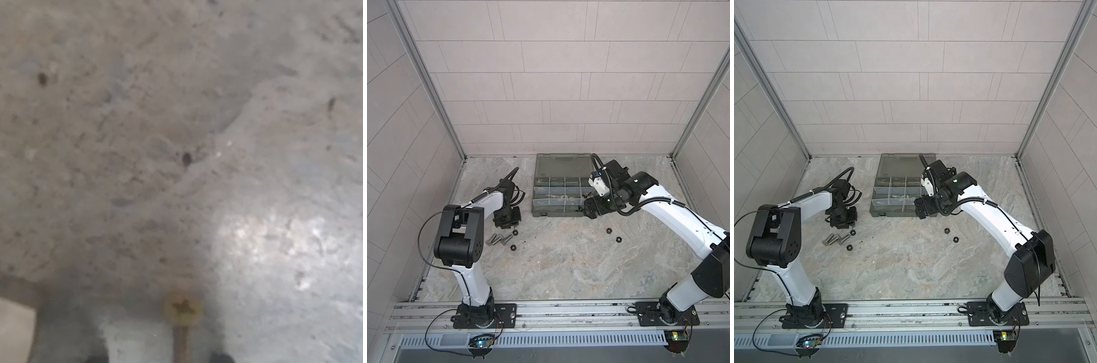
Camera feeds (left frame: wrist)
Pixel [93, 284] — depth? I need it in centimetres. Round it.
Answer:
Looks like 9 cm.
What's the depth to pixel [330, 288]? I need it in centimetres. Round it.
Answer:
Roughly 10 cm.
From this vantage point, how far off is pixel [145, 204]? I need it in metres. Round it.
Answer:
Approximately 0.08 m.
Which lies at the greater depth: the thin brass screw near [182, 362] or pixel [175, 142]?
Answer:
Farther: the thin brass screw near [182, 362]
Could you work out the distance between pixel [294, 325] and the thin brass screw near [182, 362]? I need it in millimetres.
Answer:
They're about 24 mm apart.
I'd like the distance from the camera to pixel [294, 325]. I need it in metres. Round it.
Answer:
Somewhere near 0.10 m.
